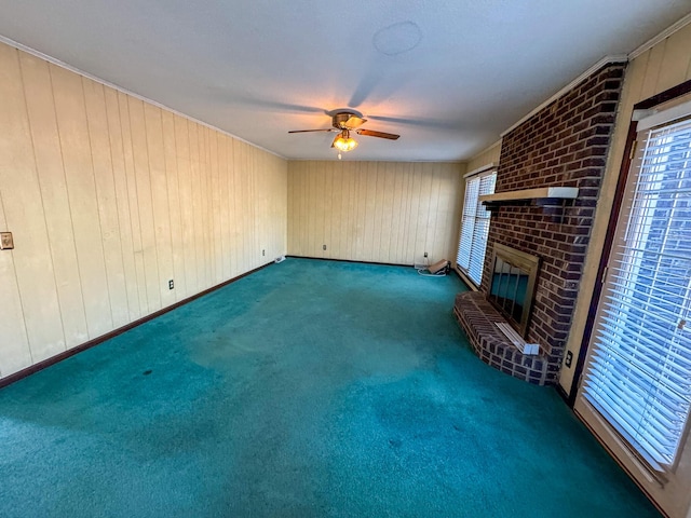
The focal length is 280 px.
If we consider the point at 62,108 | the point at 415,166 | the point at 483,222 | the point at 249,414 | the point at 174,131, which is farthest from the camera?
the point at 415,166

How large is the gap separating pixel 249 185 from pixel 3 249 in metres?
3.29

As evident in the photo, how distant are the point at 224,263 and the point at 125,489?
3349 millimetres

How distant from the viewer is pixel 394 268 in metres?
6.06

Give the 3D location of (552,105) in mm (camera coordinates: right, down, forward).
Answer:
(1773, -1319, 2398)

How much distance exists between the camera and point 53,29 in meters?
1.67

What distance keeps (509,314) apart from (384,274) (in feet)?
9.16

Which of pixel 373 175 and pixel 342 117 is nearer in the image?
pixel 342 117

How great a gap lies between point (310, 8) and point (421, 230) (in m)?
5.05

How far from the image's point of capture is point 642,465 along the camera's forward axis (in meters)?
1.42

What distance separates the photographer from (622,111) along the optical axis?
1742mm

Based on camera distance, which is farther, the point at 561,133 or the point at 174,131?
the point at 174,131

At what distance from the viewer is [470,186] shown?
5.35 meters

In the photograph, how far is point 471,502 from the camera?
1312 mm

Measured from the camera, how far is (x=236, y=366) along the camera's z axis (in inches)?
90.9

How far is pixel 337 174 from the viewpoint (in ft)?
20.2

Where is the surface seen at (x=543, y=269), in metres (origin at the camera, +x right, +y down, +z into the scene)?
(1.63, 0.08, 2.30)

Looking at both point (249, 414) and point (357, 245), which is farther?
point (357, 245)

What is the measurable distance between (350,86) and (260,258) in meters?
3.92

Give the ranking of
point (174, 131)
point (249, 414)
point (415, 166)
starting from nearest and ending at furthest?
point (249, 414), point (174, 131), point (415, 166)

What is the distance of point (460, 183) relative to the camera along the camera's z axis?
18.8ft

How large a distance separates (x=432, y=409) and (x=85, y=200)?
10.5 feet

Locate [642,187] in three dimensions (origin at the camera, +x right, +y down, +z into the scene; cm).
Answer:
(168, -40, 158)
